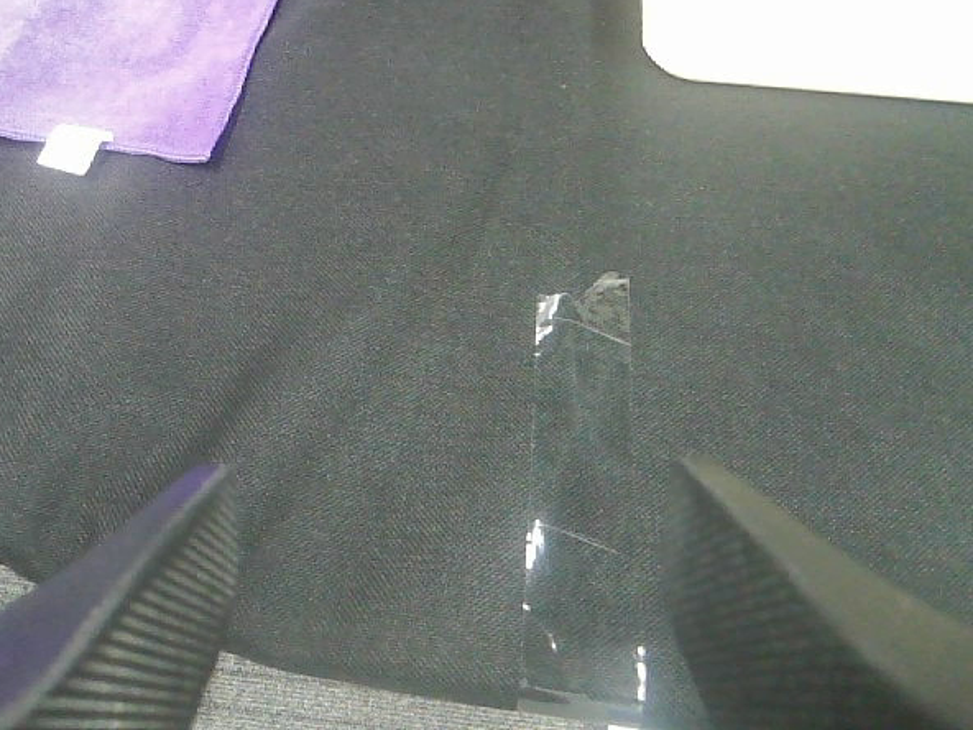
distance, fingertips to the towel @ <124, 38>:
447 mm
